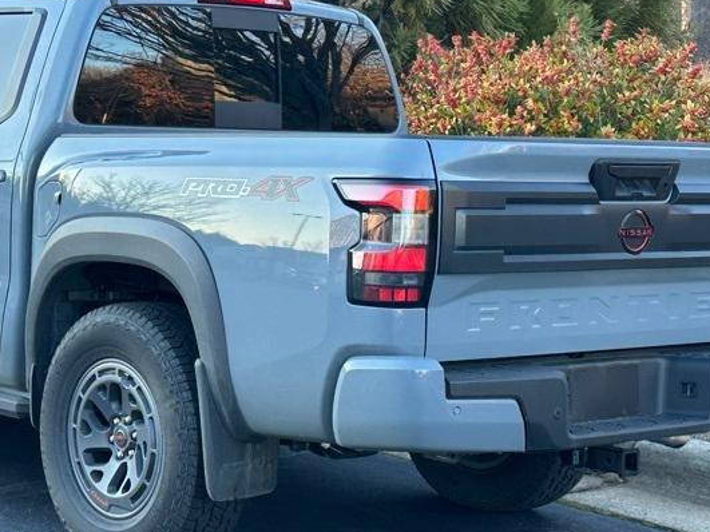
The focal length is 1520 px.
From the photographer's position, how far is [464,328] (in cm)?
442

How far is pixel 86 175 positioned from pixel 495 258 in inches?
59.9

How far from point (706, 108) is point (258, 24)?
3.53 m

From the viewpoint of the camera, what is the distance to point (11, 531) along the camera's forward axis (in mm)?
5474

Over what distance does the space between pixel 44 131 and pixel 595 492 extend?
2.70 metres

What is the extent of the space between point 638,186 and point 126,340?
1708 mm

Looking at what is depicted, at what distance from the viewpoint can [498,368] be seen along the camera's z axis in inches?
179

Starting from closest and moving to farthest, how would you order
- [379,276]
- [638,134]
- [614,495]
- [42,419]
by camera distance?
[379,276] → [42,419] → [614,495] → [638,134]

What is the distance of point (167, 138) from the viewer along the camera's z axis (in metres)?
5.04

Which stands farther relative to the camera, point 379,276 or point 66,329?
point 66,329

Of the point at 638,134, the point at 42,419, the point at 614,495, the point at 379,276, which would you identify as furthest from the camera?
the point at 638,134

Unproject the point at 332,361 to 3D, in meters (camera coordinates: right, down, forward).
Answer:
(-0.07, 0.28, 4.40)

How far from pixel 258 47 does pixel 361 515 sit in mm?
1889

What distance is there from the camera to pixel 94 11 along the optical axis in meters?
5.58

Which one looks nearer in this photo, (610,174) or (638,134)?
(610,174)

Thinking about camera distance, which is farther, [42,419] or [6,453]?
[6,453]

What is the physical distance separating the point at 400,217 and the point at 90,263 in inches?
56.0

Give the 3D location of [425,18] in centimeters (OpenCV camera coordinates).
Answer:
(53, -186, 1140)

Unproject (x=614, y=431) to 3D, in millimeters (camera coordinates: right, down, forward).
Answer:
(787, 501, 4710)

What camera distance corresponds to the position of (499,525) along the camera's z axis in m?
5.92

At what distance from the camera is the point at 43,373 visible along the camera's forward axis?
539 cm

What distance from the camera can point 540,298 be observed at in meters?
4.59

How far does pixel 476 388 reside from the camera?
14.4ft
